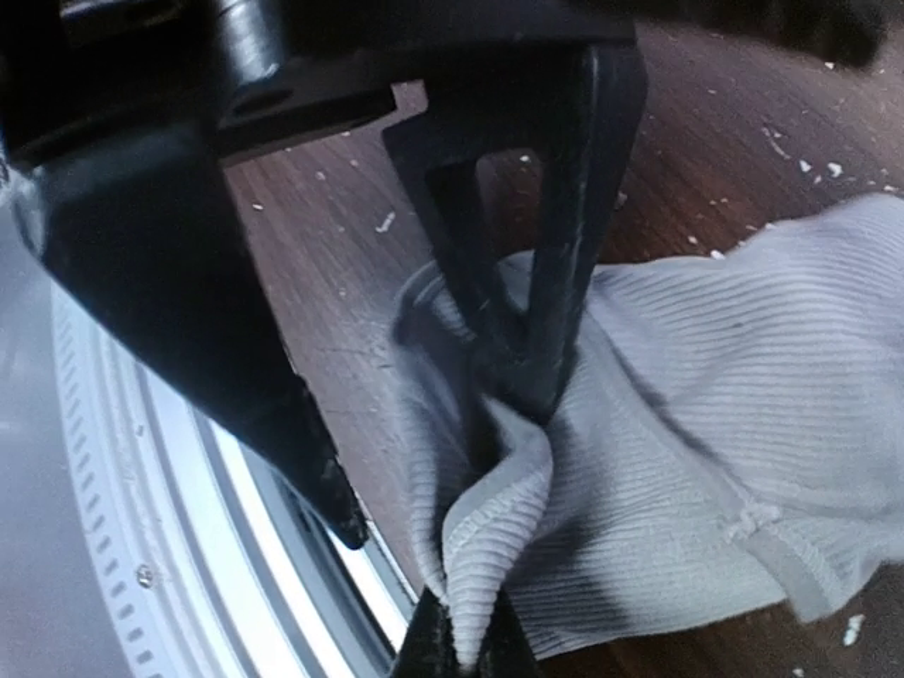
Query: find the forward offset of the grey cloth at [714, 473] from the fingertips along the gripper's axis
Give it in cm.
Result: 1.0
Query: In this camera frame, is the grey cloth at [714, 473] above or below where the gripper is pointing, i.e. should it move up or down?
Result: up
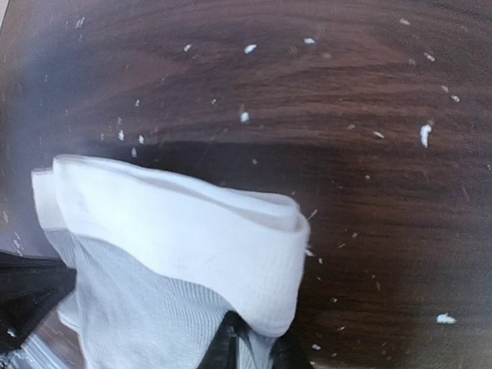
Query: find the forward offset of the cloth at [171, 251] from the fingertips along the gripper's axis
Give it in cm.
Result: 1.4
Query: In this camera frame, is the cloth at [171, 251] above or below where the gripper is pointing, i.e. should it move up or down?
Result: up
